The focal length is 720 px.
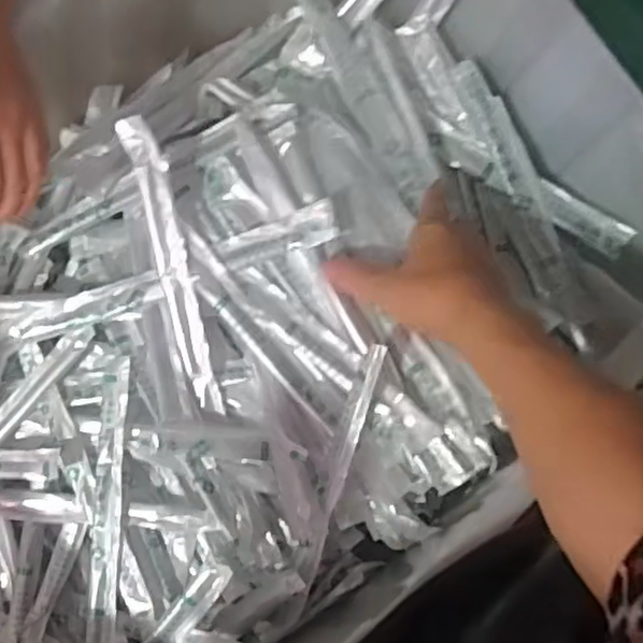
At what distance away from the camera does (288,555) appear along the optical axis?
1.937 feet

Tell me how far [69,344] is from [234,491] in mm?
188

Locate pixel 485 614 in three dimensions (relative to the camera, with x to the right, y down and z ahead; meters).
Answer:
(0.095, 0.174, 0.430)

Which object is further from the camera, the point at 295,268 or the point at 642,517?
the point at 295,268

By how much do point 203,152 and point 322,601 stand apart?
15.01 inches

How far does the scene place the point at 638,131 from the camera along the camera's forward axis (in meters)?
0.63

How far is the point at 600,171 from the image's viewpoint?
2.209 ft

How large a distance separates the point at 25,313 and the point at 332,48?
33.2cm

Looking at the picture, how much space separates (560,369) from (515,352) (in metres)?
0.03

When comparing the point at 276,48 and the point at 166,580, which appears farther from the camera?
the point at 276,48

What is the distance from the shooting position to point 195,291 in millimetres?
582

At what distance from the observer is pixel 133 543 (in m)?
0.57

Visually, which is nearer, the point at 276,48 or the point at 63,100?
the point at 63,100

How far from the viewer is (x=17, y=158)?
0.48m

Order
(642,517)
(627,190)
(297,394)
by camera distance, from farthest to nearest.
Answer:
(627,190), (297,394), (642,517)

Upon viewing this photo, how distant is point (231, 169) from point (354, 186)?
3.79 inches

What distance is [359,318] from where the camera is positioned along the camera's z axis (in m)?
0.60

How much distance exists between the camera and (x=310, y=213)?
0.58 meters

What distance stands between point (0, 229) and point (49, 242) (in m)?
0.04

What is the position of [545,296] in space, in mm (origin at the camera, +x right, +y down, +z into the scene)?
(172, -10, 669)

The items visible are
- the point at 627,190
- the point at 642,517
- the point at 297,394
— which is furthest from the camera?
the point at 627,190

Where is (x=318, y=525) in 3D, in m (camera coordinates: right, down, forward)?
(-0.003, 0.160, 0.560)

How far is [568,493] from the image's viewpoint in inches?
16.42
